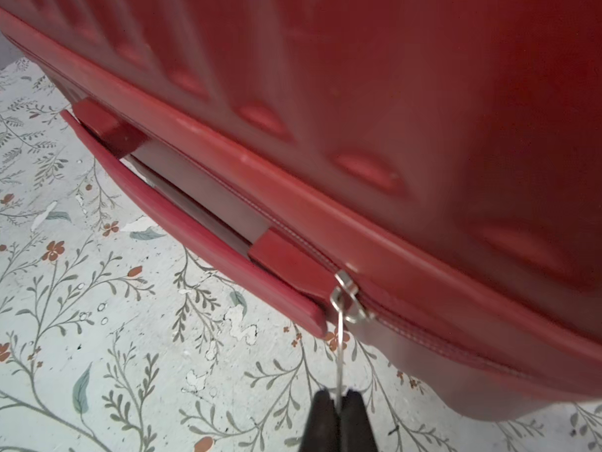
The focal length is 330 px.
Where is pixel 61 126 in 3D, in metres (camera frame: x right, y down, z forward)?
(-0.272, -0.107, 0.416)

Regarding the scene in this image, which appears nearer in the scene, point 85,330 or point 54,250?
point 85,330

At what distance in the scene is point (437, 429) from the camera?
17.2cm

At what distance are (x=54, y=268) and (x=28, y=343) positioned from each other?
5.8cm

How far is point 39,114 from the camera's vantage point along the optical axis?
1.455ft

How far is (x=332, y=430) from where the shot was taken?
7.7cm

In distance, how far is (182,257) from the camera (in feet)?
0.898

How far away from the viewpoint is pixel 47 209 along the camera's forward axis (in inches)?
13.35

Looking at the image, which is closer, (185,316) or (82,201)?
(185,316)

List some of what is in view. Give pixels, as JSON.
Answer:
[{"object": "handle", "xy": [283, 262]}]

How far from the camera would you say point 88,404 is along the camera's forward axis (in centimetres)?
22.4

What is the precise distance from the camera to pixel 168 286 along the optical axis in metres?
0.261

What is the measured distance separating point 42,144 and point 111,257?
207 mm

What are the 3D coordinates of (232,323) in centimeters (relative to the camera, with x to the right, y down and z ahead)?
(-4.5, 6.1, 23.3)

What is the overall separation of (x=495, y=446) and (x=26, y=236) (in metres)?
0.390

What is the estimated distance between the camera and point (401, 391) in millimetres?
187

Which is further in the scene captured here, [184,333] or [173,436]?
[184,333]
